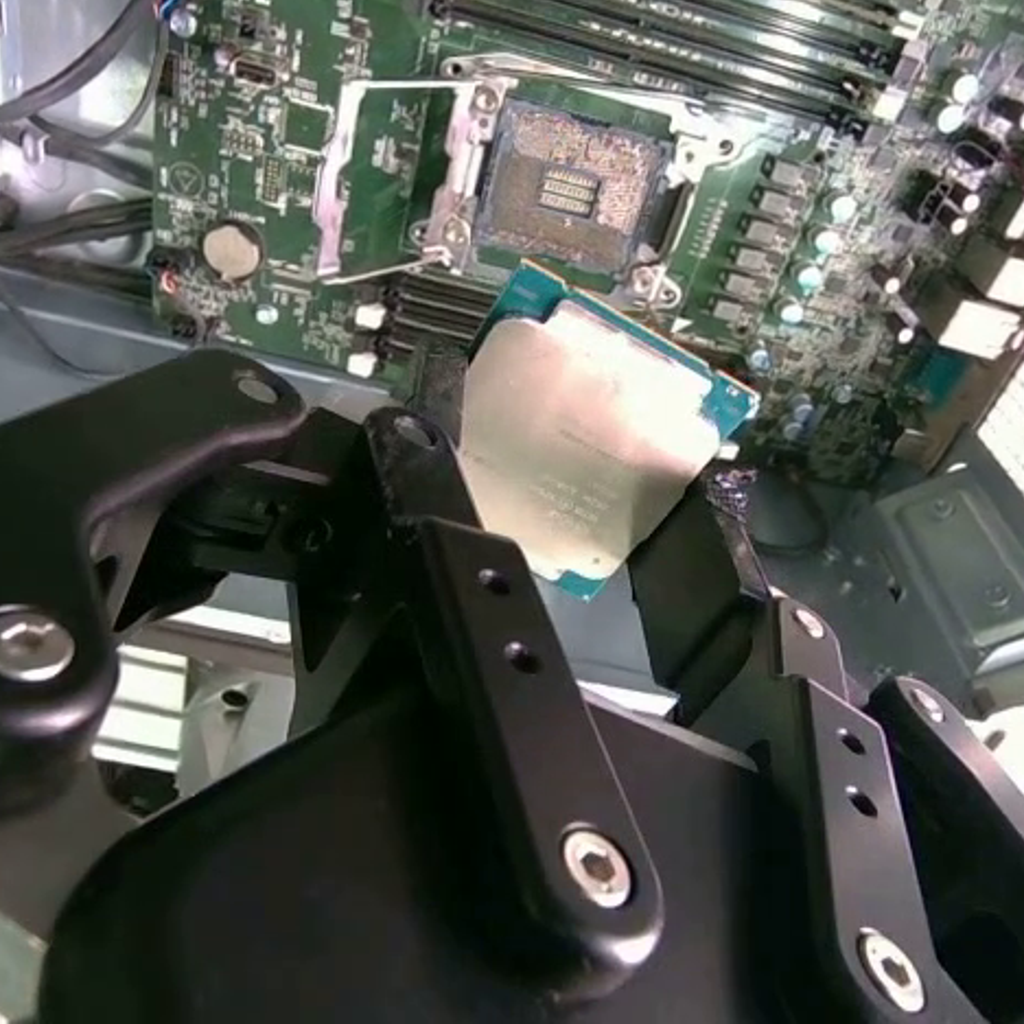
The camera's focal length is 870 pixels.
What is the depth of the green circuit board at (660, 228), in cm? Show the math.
Actual size ≈ 28.5 cm
Endpoints: (156, 228), (950, 228)
Size in pixels = 950 - 156 = 794 px
Distance from the camera = focal length × actual size / size in pixels = 870 × 28.5 / 794 = 31.2 cm
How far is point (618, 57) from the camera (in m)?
0.275
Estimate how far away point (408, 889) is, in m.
0.063
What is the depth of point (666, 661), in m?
0.134
